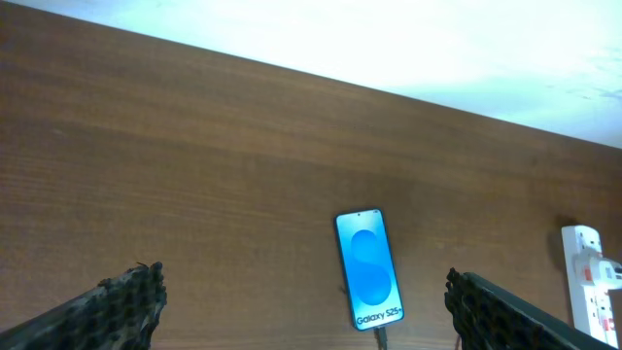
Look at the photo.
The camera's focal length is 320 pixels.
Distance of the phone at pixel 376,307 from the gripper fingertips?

38.0 centimetres

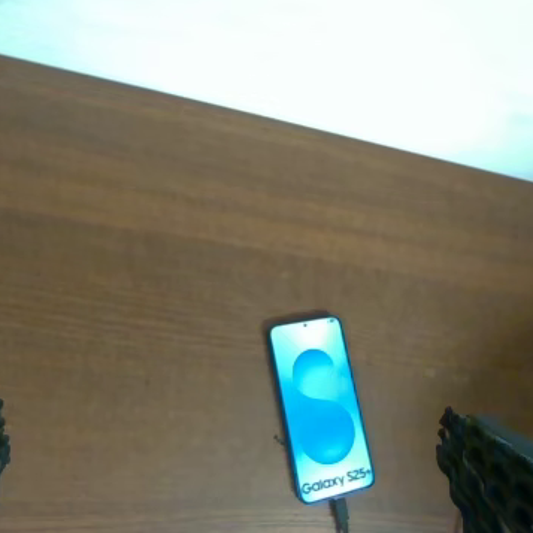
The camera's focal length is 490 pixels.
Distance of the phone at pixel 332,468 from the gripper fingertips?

38.0 centimetres

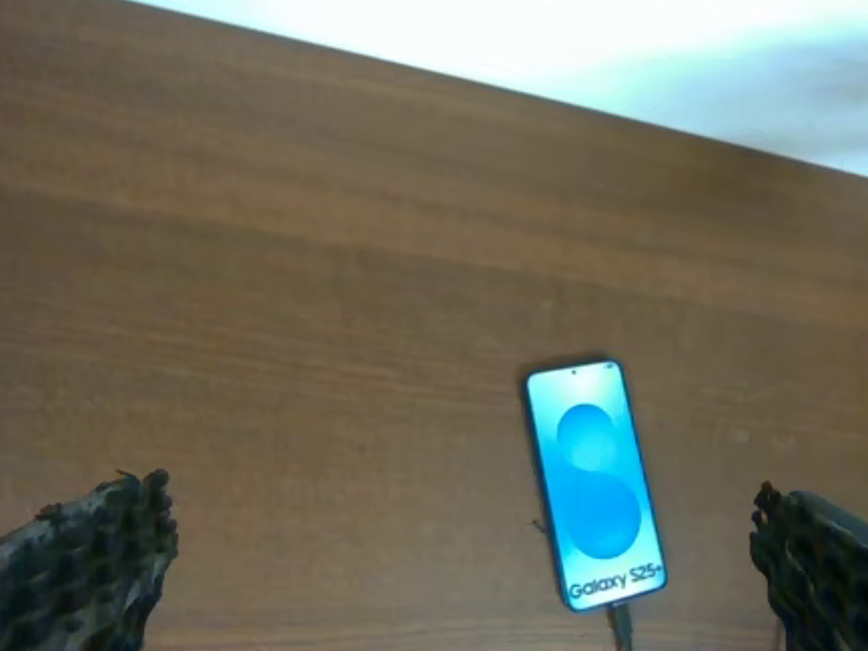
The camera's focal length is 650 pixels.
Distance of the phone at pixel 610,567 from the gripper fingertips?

38.0 centimetres

